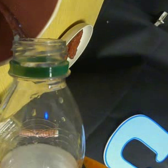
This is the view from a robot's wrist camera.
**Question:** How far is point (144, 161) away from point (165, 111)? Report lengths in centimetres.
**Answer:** roughly 26.9 centimetres

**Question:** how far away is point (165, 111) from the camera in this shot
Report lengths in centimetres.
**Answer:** 76.6 centimetres or so.

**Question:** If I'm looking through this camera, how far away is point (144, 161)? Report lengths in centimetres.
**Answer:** Roughly 64.4 centimetres from the viewpoint.

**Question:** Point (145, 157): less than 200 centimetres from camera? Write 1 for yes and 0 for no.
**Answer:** 1

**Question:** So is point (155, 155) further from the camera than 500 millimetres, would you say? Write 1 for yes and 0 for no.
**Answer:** 1

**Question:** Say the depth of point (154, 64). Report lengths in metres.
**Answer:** Estimated at 0.886 metres.

